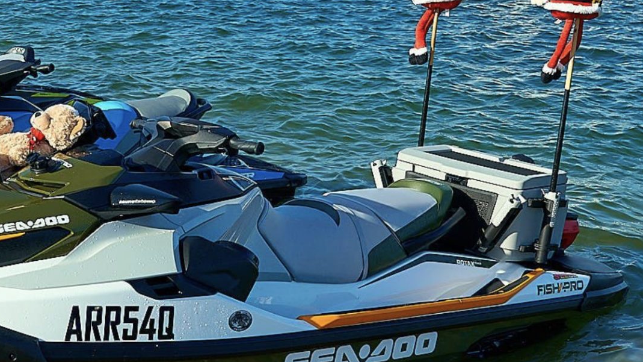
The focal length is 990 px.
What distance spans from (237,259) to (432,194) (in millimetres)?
1601

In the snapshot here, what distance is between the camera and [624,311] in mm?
6288

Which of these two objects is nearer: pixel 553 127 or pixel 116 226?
pixel 116 226

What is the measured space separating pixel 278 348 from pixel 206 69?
10328 millimetres

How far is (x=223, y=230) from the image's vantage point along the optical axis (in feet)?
13.7

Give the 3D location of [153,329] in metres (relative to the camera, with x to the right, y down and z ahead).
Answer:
(-0.68, 0.60, 3.95)

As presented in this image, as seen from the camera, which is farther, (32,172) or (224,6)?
(224,6)

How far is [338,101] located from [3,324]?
875 centimetres

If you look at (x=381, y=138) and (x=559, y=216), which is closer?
(x=559, y=216)

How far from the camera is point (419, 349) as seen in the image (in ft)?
15.9

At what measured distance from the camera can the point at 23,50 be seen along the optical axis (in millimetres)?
7441

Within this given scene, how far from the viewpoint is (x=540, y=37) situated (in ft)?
60.8

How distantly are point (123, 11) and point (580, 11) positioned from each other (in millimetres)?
16740

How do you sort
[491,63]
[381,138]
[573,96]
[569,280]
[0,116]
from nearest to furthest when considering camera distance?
[0,116], [569,280], [381,138], [573,96], [491,63]

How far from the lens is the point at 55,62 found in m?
14.8

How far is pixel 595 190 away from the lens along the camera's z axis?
873 centimetres

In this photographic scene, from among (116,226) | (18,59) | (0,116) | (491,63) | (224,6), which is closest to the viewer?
(116,226)

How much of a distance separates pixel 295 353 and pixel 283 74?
972cm

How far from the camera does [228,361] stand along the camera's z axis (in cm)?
419

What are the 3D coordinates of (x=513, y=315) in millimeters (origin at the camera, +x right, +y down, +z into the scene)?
(989, 695, 5203)

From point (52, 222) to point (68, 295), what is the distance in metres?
0.29

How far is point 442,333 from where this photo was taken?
16.1 feet

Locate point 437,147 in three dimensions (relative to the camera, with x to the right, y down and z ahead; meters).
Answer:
(0.70, -0.20, 6.01)
